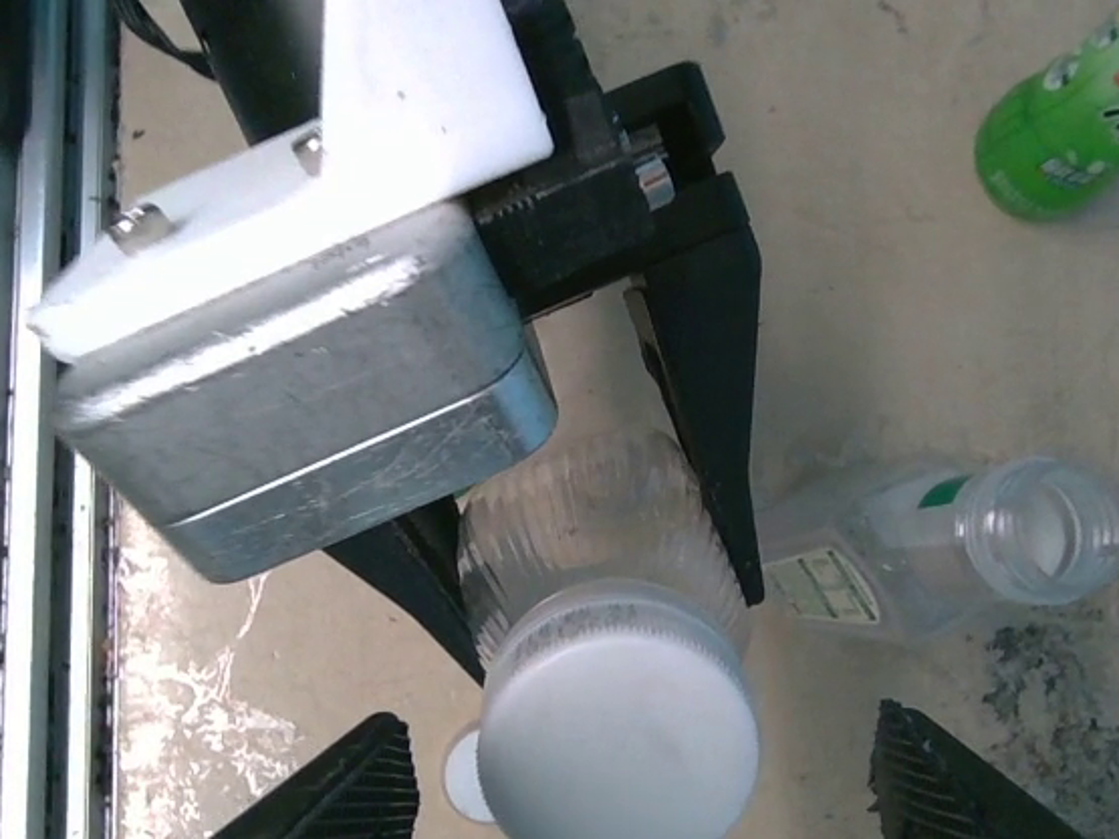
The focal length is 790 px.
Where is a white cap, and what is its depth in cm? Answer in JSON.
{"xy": [617, 755], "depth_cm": 10.9}
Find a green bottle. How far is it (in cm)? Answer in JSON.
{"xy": [1057, 140], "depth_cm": 36.2}
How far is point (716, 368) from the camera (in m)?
0.141
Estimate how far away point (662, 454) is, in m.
0.165
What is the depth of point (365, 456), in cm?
7.4
